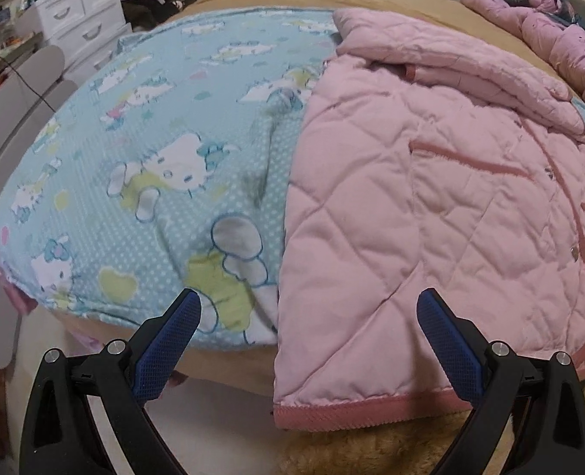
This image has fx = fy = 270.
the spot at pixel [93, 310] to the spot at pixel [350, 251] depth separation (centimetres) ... 2.8
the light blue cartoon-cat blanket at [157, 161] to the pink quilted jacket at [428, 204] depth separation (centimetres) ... 5.8
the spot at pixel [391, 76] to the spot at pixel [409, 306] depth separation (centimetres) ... 13.2
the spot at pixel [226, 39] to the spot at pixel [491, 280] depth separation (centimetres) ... 22.8
